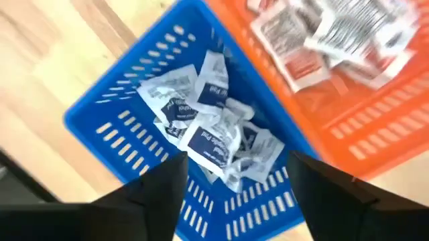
[request] which closer to fingertip, the orange basket at pixel x=376, y=100 or the blue basket at pixel x=134, y=134
[reply] The blue basket
